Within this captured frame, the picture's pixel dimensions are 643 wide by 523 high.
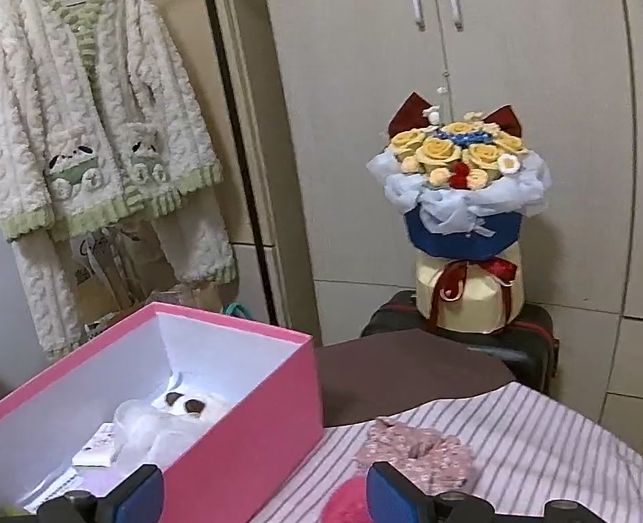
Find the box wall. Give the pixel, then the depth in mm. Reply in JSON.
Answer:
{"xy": [257, 424], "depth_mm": 361}

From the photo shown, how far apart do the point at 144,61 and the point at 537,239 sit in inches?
37.31

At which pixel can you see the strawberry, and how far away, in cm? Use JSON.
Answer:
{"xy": [349, 513], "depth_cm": 31.8}

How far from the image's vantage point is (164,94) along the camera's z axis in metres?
1.137

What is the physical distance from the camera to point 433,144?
2.411 ft

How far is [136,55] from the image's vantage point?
3.574ft

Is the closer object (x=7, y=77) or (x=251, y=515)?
(x=251, y=515)

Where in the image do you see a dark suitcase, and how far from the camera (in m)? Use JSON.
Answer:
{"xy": [535, 336], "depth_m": 0.838}

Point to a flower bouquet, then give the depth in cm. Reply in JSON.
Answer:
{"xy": [461, 200], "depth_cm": 69.8}

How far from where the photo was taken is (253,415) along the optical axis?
35.8 cm

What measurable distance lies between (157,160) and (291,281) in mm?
504

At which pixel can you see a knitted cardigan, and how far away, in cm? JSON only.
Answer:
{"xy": [94, 132], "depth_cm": 101.5}

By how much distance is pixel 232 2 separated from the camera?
1.144 meters

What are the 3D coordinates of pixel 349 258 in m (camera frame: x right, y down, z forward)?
(0.062, -0.007, 1.141)

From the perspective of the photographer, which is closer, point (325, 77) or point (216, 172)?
point (325, 77)

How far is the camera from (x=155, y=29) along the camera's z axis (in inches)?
43.22

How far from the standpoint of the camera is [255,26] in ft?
3.969

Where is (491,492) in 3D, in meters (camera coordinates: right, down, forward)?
(0.143, 0.179, 0.365)

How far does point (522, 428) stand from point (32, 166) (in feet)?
3.230

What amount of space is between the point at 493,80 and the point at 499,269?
0.358 metres

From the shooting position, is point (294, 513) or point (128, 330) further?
point (128, 330)

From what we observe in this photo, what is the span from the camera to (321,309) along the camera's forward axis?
4.014 ft
